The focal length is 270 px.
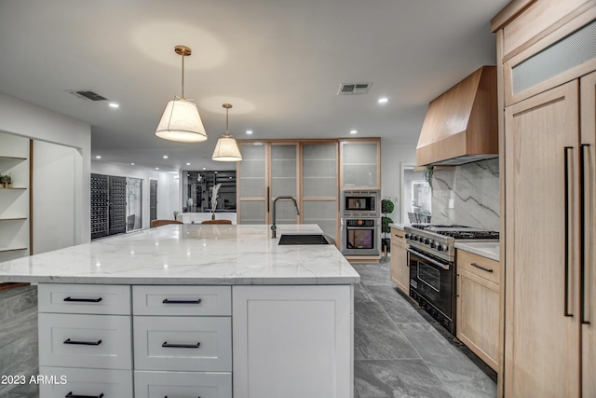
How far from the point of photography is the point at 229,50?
6.84 feet

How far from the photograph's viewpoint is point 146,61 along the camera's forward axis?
2215 millimetres

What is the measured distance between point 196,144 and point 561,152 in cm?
587

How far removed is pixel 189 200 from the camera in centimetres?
1048

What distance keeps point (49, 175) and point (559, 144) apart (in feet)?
20.1

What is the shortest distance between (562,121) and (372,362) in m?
1.91

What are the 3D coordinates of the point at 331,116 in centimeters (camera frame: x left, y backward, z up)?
(-49, -383, 118)

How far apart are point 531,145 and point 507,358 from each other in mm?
1231

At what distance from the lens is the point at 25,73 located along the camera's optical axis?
2.47 metres

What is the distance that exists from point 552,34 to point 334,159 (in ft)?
13.1

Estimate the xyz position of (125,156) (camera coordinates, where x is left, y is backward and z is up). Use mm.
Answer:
(4772, -7328, 1183)

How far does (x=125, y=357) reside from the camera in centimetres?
123

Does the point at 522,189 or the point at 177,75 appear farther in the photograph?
the point at 177,75

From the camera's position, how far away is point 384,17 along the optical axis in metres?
1.71

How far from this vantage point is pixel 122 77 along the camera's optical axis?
2541 millimetres

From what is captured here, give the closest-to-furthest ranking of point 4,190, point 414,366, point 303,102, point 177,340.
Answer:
point 177,340 < point 414,366 < point 303,102 < point 4,190

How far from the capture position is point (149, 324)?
1226 mm

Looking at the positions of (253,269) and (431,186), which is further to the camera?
(431,186)

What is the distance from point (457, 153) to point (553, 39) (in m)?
1.16

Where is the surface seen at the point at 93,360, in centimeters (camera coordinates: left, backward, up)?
(96, -124, -75)

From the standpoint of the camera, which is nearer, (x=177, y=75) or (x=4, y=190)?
(x=177, y=75)

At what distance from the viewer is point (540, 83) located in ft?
4.47

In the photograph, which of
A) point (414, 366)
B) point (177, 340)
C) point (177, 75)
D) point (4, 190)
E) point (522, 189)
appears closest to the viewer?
point (177, 340)
